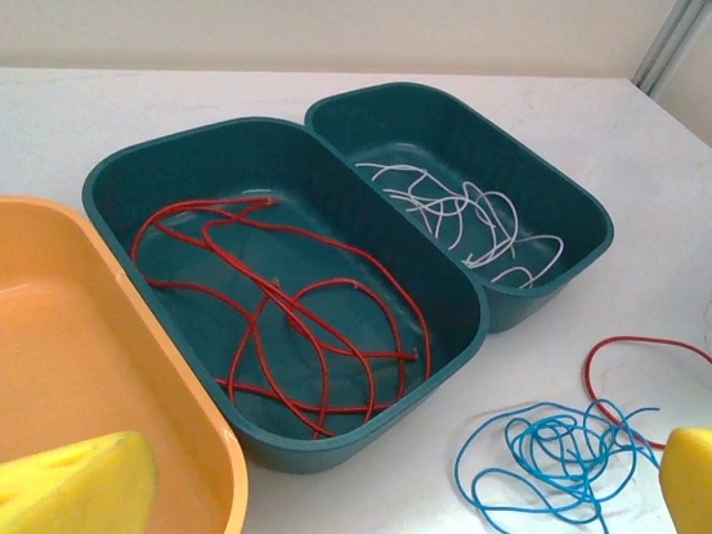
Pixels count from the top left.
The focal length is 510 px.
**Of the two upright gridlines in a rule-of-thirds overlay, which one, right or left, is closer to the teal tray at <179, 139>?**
left

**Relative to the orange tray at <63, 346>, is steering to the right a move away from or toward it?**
away from

